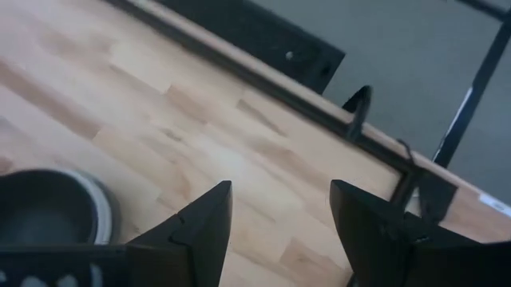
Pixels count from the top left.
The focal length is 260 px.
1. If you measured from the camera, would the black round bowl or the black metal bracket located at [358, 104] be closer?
The black round bowl is closest.
